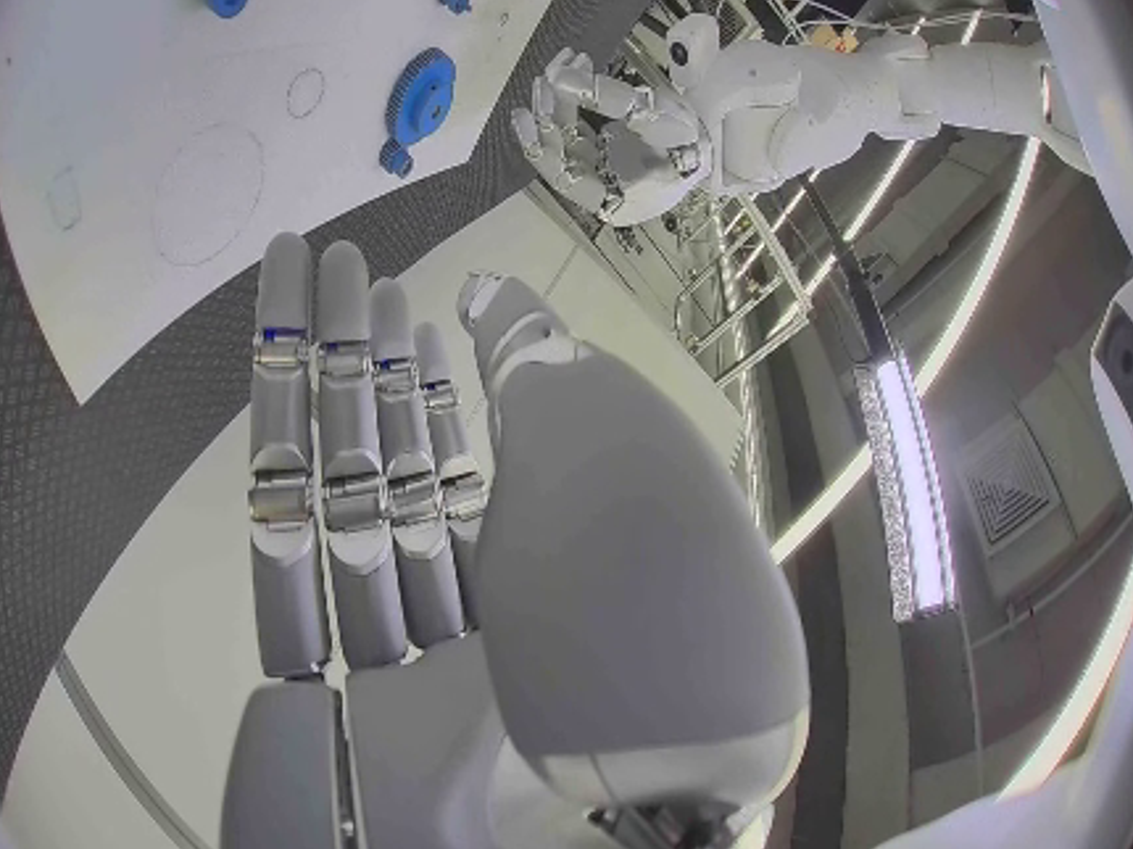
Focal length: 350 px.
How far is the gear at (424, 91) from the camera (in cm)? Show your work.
Real span ≈ 5.6 cm
Edges: (400, 141), (442, 56)
Span in the image = sqrt((442 - 400)^2 + (141 - 56)^2) = 95 px
Depth = focal length * real span / span in the image = 350 * 5.6 / 95 = 20.6 cm
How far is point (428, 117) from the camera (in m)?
0.208
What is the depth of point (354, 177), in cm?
21.5
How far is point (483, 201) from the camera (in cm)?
54.4
